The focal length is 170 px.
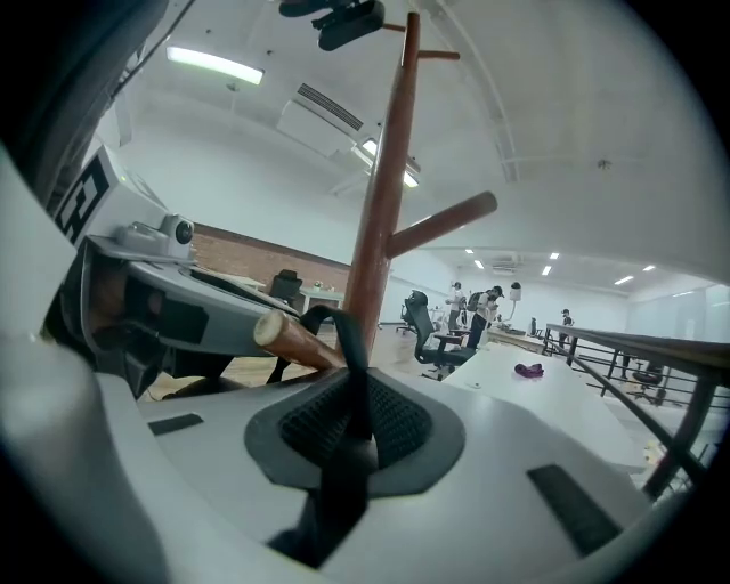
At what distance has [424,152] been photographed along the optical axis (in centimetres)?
236.6

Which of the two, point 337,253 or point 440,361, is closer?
point 440,361

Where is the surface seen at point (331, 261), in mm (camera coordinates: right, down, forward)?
(-624, -522, 3672)

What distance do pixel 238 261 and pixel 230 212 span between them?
2.631ft

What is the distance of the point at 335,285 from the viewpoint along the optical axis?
382.2 cm

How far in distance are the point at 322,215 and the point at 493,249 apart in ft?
10.858

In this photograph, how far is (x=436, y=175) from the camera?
2823mm

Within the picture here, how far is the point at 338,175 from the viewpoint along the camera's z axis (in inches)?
124.17

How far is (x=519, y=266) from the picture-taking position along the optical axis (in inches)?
158.17

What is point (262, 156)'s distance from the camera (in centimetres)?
231.9

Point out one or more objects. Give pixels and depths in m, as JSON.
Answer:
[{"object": "black bag strap", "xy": [356, 354], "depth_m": 0.105}, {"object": "coat rack", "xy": [375, 205], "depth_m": 0.139}]

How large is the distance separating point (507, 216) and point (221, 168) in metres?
4.834

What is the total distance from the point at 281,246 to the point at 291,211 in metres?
0.664

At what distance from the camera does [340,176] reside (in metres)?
3.176

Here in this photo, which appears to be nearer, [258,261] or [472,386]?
[472,386]

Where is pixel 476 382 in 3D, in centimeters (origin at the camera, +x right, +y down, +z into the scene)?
(38.2, 31.9, 46.5)

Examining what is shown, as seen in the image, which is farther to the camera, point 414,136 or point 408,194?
point 408,194

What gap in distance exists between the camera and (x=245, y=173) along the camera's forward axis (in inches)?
87.51
